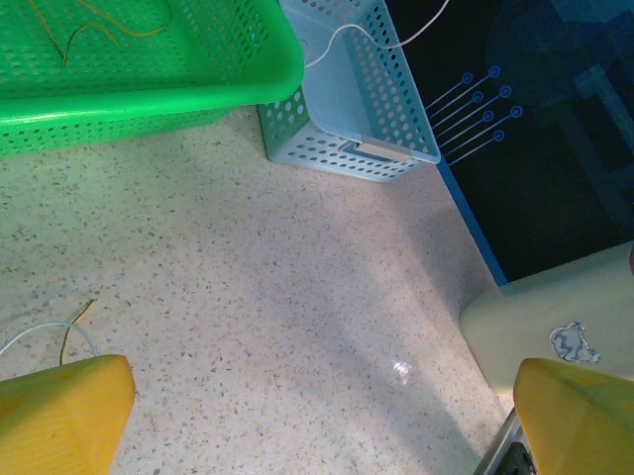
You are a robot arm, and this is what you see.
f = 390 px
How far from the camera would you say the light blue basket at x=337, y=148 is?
About 0.398 m.

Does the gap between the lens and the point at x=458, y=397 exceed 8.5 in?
Yes.

